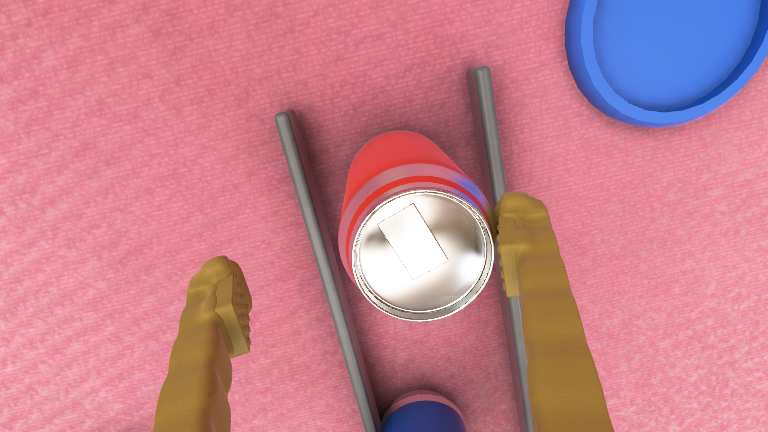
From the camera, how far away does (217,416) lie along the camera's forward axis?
0.098 metres

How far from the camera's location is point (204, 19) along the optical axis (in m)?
0.231

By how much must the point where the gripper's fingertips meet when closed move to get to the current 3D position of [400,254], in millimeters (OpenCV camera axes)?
(11, -1, -24)

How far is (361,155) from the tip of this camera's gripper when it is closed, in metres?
0.062

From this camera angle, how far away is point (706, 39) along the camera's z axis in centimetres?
23.9

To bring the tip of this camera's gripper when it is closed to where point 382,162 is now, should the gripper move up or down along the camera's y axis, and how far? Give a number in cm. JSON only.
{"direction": "up", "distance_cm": 3.5}

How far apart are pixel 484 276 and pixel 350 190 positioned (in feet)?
0.197

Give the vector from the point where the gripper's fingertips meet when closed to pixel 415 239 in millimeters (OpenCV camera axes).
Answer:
(16, -6, -26)

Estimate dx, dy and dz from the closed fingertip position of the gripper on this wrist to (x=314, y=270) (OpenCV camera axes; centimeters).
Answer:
(-3.8, 2.0, 10.5)

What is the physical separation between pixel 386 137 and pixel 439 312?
0.327 feet

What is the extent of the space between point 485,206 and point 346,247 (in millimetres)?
51

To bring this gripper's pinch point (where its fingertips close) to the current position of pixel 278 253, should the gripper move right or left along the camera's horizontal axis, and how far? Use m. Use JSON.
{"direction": "left", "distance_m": 0.060}

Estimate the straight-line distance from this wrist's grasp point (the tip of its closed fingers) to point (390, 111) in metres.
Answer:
0.106

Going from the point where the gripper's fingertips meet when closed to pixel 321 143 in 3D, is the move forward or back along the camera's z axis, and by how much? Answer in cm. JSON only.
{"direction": "forward", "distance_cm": 8.1}

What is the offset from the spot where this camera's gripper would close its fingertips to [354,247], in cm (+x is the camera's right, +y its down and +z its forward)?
(-0.4, -0.4, -2.8)

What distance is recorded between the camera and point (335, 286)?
254 millimetres

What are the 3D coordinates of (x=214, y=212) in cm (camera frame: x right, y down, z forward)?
(-10.1, -0.2, 26.4)

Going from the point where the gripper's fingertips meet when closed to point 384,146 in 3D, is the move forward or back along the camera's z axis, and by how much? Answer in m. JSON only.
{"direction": "forward", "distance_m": 0.026}

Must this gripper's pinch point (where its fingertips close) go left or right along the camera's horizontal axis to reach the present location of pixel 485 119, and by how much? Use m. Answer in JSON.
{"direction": "right", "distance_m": 0.058}

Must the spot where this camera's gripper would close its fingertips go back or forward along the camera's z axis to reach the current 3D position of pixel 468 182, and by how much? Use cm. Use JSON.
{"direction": "back", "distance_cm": 1.8}
